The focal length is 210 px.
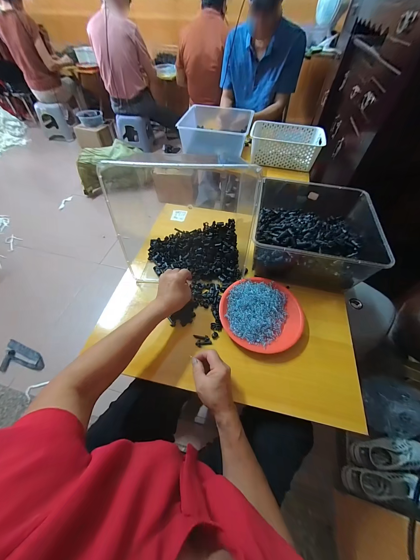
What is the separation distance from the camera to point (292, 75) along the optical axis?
1198 millimetres

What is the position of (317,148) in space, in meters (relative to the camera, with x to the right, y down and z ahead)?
(0.451, -0.548, 0.889)

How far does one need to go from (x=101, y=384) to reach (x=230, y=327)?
10.77 inches

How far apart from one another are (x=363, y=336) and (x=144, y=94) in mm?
2594

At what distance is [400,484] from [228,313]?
80.1 cm

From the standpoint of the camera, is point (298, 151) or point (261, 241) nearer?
point (261, 241)

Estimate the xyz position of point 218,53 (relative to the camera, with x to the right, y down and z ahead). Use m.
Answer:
(0.061, -1.723, 1.622)

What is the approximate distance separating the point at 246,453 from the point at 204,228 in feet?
1.70

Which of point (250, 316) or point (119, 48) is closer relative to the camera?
point (250, 316)

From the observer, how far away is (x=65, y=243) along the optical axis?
1.49m

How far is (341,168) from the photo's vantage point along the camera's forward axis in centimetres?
87.0

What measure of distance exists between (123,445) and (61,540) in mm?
108

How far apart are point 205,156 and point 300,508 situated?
1492 millimetres

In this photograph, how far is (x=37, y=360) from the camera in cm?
94.1

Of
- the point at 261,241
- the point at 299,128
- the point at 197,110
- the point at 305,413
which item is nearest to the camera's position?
the point at 305,413

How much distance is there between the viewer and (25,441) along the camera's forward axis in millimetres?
194

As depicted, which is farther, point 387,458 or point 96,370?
point 387,458

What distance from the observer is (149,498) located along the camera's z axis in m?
0.20

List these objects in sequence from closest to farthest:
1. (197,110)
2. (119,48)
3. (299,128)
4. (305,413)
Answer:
(305,413), (299,128), (197,110), (119,48)

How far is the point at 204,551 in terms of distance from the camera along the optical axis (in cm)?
19.1

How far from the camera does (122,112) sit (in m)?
2.05

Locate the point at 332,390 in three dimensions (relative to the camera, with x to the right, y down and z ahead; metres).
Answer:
(0.257, 0.233, 0.438)

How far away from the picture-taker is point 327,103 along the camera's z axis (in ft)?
4.55
